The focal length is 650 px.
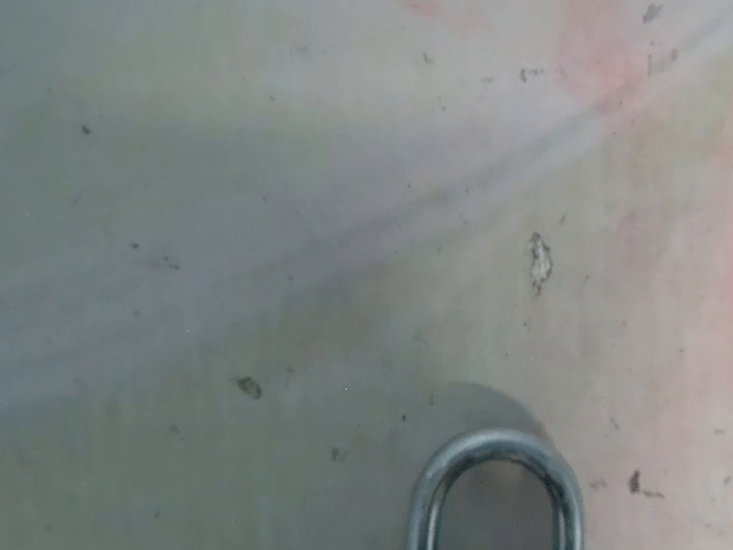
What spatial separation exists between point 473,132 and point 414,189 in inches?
0.50

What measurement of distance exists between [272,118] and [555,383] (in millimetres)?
58

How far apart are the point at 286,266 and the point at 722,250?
70 mm

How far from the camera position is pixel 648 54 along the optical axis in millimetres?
102

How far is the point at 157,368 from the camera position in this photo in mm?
105

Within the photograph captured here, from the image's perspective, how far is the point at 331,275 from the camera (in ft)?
0.340

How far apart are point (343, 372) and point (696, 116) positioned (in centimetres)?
6.9

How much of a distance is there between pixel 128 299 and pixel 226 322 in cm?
1.5

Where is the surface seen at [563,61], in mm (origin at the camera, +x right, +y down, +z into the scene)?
(32, -32, 103)

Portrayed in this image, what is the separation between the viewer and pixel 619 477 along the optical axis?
9.8 centimetres

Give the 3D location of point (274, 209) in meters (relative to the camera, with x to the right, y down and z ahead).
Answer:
(-0.013, -0.009, 0.105)

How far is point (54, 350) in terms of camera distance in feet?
0.349

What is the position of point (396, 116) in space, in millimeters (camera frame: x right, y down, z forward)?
(5, -23, 104)

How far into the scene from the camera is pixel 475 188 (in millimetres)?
103

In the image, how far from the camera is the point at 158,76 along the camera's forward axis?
0.107 metres

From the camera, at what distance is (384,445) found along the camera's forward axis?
10.1 cm

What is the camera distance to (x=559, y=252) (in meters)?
0.101

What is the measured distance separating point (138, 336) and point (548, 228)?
0.064m
